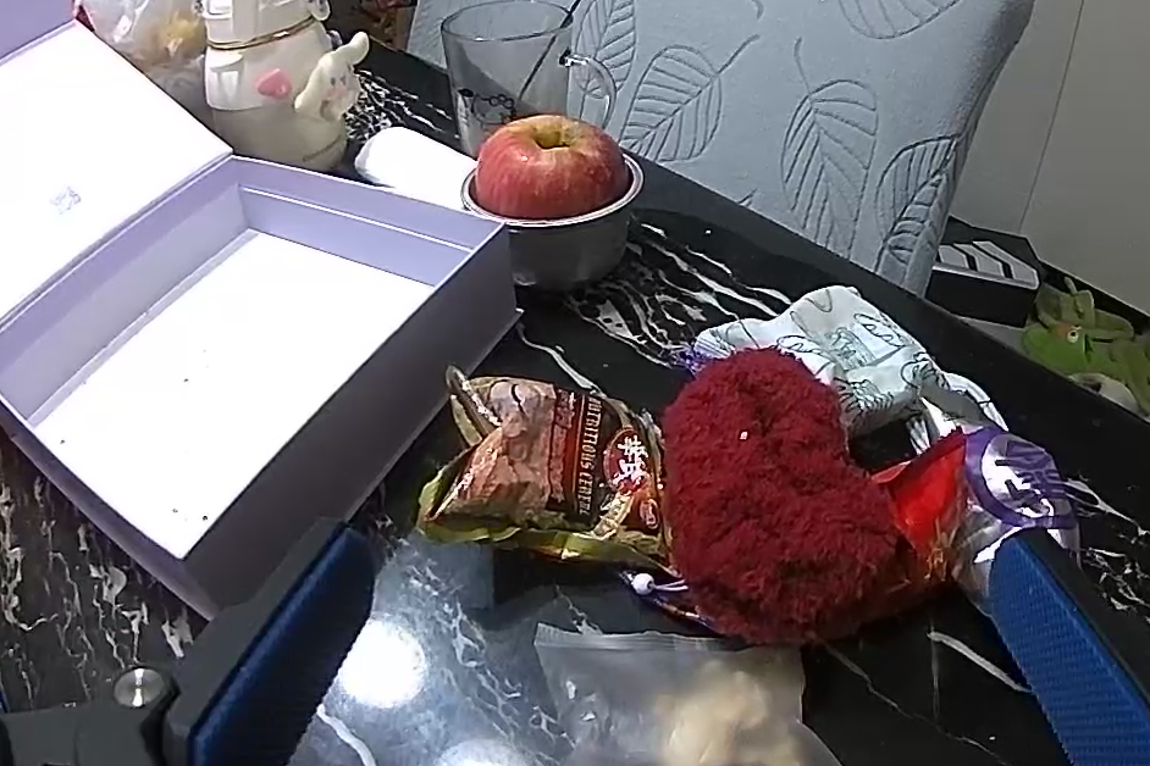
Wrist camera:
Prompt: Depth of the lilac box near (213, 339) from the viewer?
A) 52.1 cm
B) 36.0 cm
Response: B) 36.0 cm

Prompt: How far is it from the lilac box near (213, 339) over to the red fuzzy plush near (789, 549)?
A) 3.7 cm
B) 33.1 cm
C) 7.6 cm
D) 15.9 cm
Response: B) 33.1 cm

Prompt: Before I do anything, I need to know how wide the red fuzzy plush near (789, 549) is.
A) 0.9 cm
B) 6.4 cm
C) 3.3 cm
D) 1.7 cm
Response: B) 6.4 cm

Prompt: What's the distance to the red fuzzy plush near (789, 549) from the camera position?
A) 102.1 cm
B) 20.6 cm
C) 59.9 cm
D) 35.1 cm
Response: B) 20.6 cm

